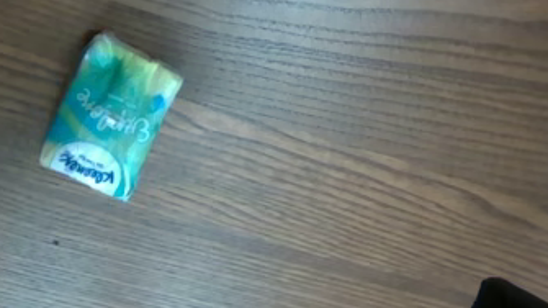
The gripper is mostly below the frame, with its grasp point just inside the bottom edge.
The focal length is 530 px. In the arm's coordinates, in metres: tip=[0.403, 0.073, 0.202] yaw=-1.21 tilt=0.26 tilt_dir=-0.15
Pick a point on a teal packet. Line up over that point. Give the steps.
Teal packet: at (123, 89)
Going straight down, the gripper lands at: (168, 98)
Gap right in the picture ≈ -0.023 m
Gap up in the picture ≈ 0.005 m
Picture right, in the arm's axes = (cos(yaw), sin(yaw)) = (cos(-1.21), sin(-1.21)) = (0.353, -0.936)
Picture up, in the arm's axes = (-sin(yaw), cos(yaw)) = (0.936, 0.353)
Move = gap right × picture right + gap up × picture up = -0.023 × (0.353, -0.936) + 0.005 × (0.936, 0.353) = (-0.003, 0.023) m
Goal = tip + move = (0.403, 0.073) + (-0.003, 0.023) = (0.400, 0.096) m
Distance to move = √((-0.003)² + 0.023²) = 0.023 m
Lined up before moving (within 0.02 m)? 0.023 ≥ 0.02, so no
